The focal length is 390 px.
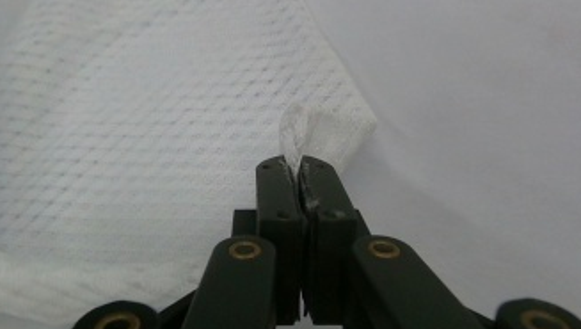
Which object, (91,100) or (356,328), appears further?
(91,100)

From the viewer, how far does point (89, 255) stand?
0.130m

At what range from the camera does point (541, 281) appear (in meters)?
0.137

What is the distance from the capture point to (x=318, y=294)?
7.9 cm

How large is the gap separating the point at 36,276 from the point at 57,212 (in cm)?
2.9

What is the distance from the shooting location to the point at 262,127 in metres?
0.146

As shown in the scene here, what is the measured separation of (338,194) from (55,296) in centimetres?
9.1

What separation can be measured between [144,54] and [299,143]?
90mm

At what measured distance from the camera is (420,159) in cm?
16.1

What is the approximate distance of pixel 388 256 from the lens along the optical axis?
71mm

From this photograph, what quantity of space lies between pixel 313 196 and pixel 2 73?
15.3 centimetres

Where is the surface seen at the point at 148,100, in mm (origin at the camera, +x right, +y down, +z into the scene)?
(-60, -27, 160)

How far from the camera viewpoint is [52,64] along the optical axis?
16.3 centimetres

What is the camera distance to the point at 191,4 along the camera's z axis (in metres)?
0.181

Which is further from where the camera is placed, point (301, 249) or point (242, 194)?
point (242, 194)

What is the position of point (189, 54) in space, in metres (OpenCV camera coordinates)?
(-0.044, -0.048, 0.168)

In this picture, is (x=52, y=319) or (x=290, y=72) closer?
(x=52, y=319)

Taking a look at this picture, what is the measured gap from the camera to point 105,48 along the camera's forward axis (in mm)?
171

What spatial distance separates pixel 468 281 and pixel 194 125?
0.384 ft

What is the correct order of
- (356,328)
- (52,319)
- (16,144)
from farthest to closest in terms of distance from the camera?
(16,144) → (52,319) → (356,328)

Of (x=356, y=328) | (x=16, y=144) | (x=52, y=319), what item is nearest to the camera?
(x=356, y=328)

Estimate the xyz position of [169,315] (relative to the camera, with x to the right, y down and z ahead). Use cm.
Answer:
(-1.9, 2.4, 6.0)

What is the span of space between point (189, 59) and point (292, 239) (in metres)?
0.116
